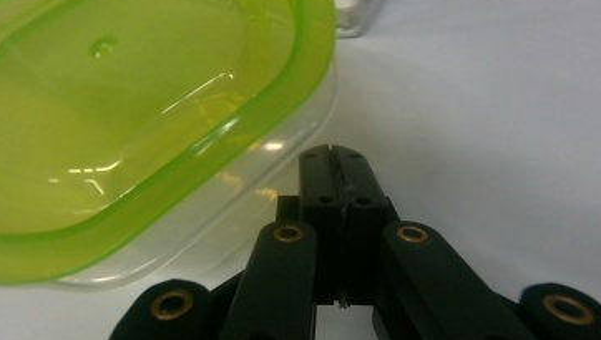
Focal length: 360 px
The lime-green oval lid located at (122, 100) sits 0.15 metres from the camera.
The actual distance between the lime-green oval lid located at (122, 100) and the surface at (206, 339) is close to 0.13 metres.
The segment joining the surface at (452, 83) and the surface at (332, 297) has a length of 0.10 metres.
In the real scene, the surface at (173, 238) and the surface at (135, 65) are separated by 0.09 metres, point to point.
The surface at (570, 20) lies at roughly 0.15 metres from the camera.
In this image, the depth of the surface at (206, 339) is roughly 0.06 metres.
